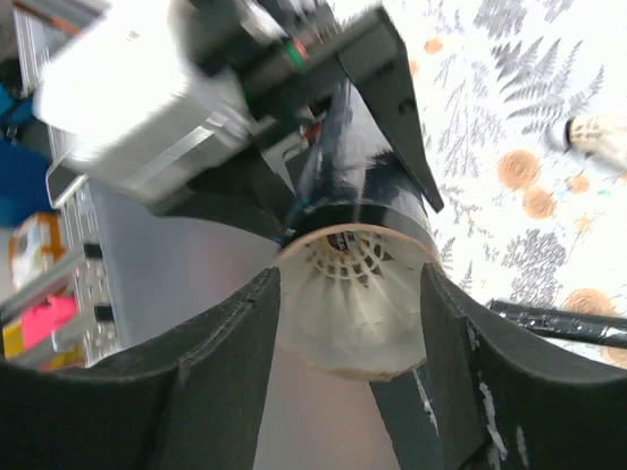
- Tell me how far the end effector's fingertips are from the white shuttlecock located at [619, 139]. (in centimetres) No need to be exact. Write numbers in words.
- thirty-two centimetres
